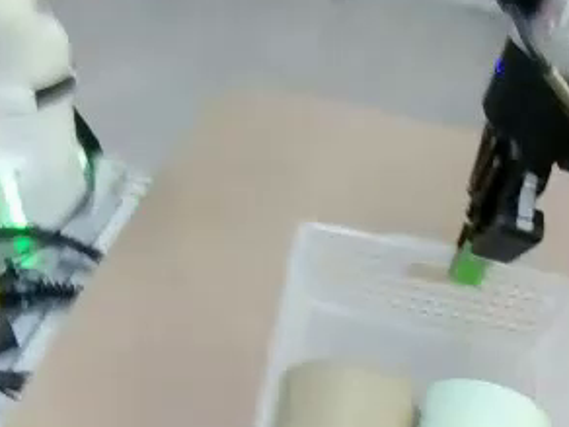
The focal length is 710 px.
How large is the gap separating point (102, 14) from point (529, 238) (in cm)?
306.7

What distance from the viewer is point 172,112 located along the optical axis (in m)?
2.52

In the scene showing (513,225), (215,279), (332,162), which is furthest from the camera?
(332,162)

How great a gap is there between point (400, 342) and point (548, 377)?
123mm

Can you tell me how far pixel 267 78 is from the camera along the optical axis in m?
2.79

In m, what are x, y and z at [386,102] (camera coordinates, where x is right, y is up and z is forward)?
(0.398, 0.444, 2.761)

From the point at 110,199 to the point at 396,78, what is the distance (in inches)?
87.89

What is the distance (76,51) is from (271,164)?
7.638 ft

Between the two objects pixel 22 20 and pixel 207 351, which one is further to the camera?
pixel 22 20

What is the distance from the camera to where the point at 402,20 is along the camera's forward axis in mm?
3509

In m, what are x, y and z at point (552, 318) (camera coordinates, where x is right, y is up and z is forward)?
(0.204, -0.077, 0.508)

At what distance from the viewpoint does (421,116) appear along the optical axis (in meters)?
2.70

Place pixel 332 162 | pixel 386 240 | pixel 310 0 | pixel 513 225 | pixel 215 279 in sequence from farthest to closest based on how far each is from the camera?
pixel 310 0, pixel 332 162, pixel 215 279, pixel 386 240, pixel 513 225

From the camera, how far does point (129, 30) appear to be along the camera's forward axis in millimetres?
3030

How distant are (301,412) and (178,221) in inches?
12.36

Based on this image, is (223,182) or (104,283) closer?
(104,283)

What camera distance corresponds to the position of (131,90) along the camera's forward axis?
2.62m

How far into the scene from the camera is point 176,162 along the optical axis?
2.409 feet

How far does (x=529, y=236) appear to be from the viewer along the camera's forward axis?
392mm

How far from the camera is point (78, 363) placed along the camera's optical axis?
1.680ft

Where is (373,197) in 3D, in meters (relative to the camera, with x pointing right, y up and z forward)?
(0.090, 0.017, 0.719)

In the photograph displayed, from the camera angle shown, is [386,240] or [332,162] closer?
[386,240]

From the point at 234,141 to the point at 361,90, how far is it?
6.898 ft
